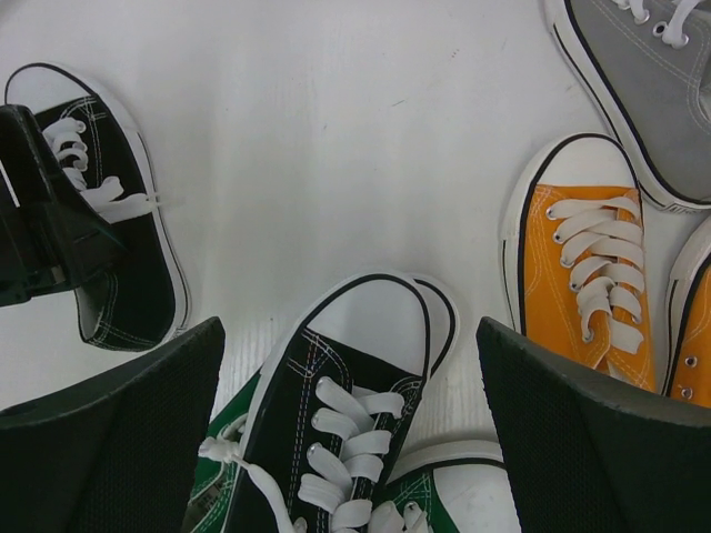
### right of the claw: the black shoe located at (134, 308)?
No.

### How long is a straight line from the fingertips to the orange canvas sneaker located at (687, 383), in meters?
0.237 m.

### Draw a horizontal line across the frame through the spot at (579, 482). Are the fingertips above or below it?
Above.

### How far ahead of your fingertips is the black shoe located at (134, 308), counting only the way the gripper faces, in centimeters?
9.4 cm.

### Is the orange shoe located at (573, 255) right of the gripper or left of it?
Right.

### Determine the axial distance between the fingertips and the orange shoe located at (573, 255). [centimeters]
10.0 cm.

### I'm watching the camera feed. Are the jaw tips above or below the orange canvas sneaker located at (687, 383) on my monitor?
Above.

